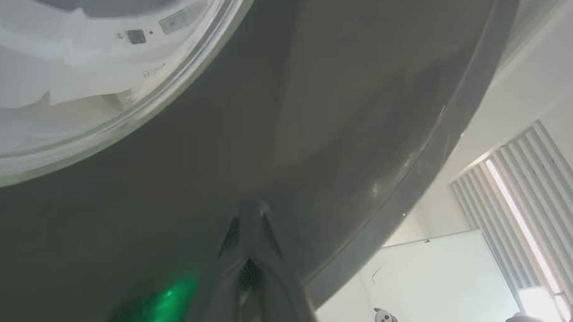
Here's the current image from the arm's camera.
> which is deeper the surface at 526,133 or the surface at 570,88
surface at 526,133
> Please report the distance between the lens and the surface at 566,49. [feet] Digits only.
5.0
> How far does the surface at 571,67 lie from the point of view of this shot (feet)? Digits only.
5.1
> So how far away from us is the surface at 558,76 in this picture (feet)? Digits only.
5.3
> What depth would a depth sensor at the camera report for the surface at 563,49 (feet)? Digits only.
5.1
